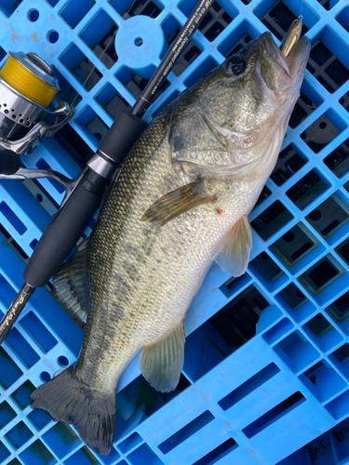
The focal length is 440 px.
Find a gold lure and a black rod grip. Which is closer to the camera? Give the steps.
Gold lure: pixel (291, 37), depth ~ 32.8 cm
Black rod grip: pixel (63, 232), depth ~ 37.9 cm
Comparison: 32.8 < 37.9
Answer: gold lure
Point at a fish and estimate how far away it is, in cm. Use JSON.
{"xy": [172, 230], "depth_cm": 36.4}
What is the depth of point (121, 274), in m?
0.380
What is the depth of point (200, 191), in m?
0.360
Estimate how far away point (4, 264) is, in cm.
44.7
